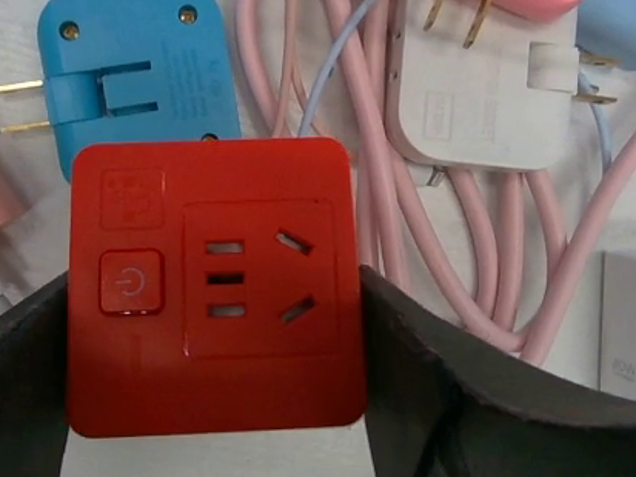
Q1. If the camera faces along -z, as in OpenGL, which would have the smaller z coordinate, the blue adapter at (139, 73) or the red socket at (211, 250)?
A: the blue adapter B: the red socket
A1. A

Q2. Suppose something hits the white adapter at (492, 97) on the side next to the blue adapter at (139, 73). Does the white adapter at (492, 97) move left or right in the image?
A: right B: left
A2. A

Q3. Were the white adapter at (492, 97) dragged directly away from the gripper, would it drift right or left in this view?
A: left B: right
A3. B

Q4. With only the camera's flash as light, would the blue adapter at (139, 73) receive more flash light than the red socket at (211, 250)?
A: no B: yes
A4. A

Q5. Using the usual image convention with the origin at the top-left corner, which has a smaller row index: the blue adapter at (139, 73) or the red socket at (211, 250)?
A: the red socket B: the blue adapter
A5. B

